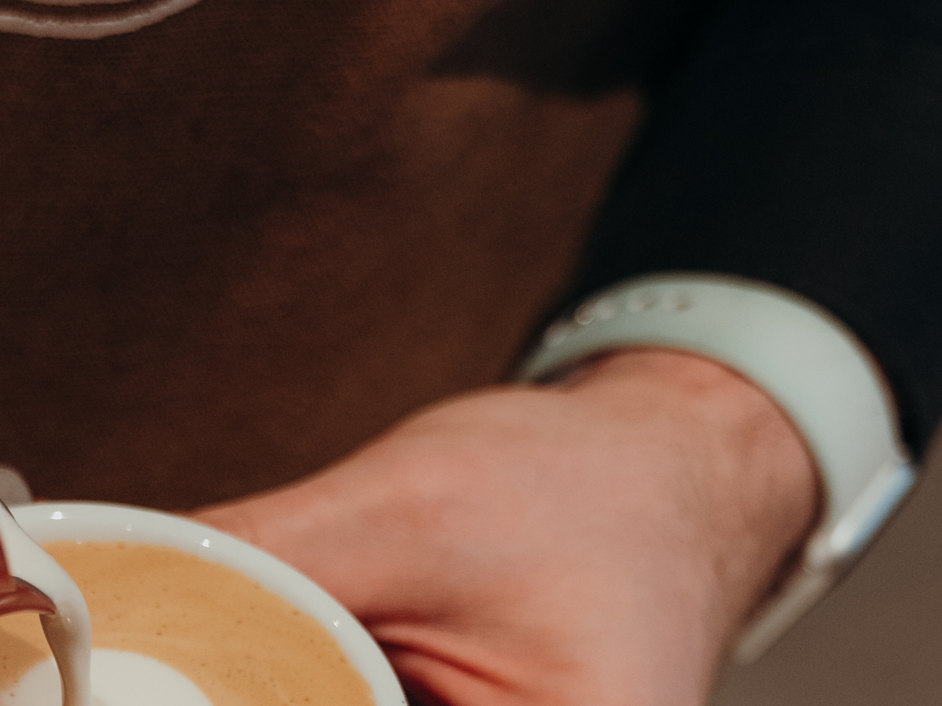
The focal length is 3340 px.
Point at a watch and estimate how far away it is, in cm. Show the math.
Pixel: (790, 384)
Edge pixels: (636, 279), (884, 523)
Span in the image = sqrt((884 - 636)^2 + (523 - 279)^2) = 348 px
Physical span: about 7.1 cm
Distance from the camera = focal length * physical span / span in the image = 3340 * 7.1 / 348 = 68.1 cm
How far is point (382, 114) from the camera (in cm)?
65.1
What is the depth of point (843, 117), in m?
0.688
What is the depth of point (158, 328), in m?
0.669
